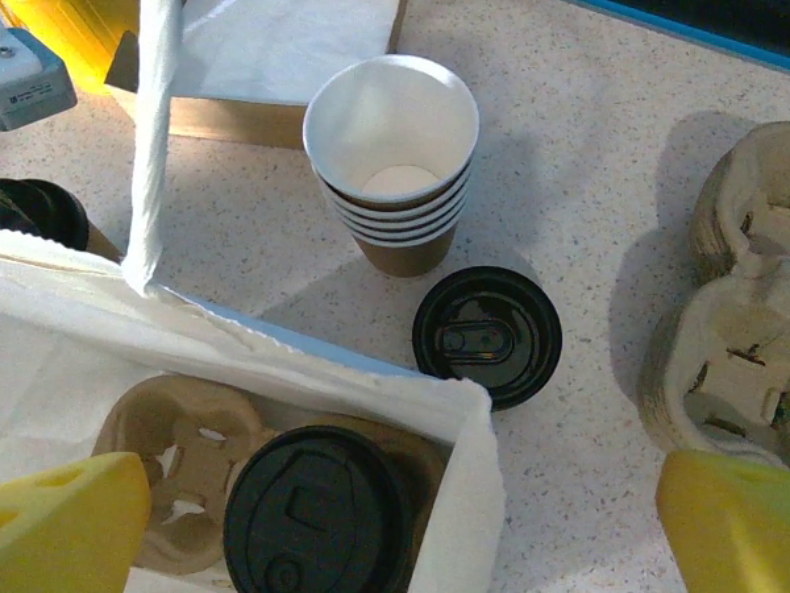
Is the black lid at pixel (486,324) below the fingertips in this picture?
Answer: no
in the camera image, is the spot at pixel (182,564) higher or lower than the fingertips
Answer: lower
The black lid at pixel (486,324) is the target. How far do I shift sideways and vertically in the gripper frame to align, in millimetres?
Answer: right: 58 millimetres and down: 98 millimetres
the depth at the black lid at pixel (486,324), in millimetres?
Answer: 335 millimetres
